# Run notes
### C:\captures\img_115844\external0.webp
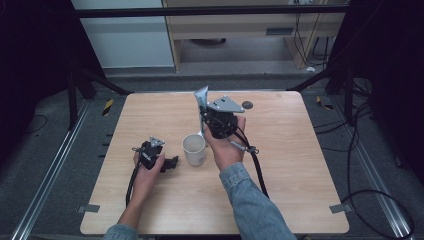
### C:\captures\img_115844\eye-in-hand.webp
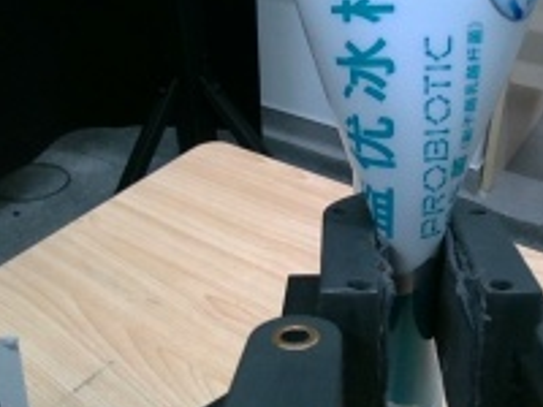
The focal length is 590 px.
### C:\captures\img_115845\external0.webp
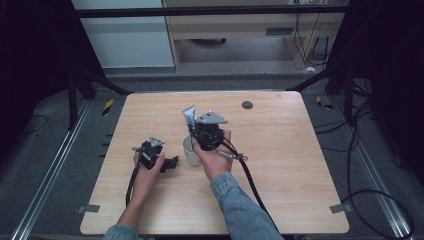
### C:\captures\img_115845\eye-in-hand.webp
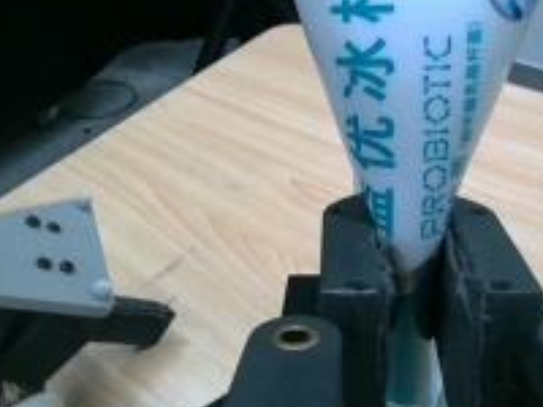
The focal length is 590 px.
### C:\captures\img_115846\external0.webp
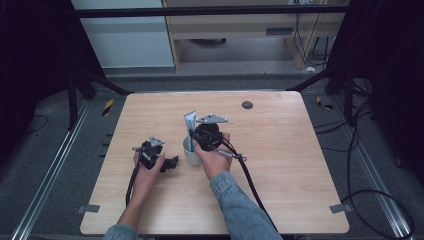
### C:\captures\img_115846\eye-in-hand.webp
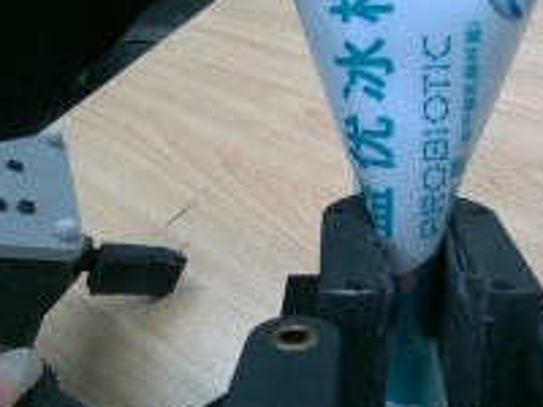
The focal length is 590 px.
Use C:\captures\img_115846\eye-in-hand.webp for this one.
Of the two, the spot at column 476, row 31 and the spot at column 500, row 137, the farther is the spot at column 500, row 137.
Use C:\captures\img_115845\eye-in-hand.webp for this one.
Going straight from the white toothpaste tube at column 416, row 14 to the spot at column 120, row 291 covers 31 centimeters.
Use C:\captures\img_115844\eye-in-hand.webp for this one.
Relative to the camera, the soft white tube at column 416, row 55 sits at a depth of 7 centimeters.
